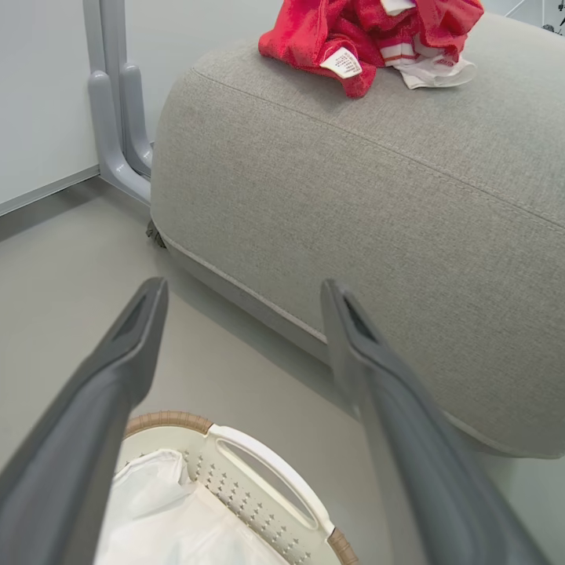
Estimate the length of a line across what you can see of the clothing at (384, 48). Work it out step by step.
Physical size ≈ 20.2 cm
Opposite edges: (259, 48), (462, 48)
Apparent size = 462 − 259 = 203 px
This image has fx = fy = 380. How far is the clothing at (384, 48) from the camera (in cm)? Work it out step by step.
Distance from the camera = focal length × physical size ÷ apparent size = 380 × 20.2 ÷ 203 = 37.8 cm
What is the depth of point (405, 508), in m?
0.065
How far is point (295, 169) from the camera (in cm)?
37.6
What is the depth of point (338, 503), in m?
0.447
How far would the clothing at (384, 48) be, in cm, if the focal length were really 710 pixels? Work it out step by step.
Distance from the camera = focal length × physical size ÷ apparent size = 710 × 20.2 ÷ 203 = 70.7 cm
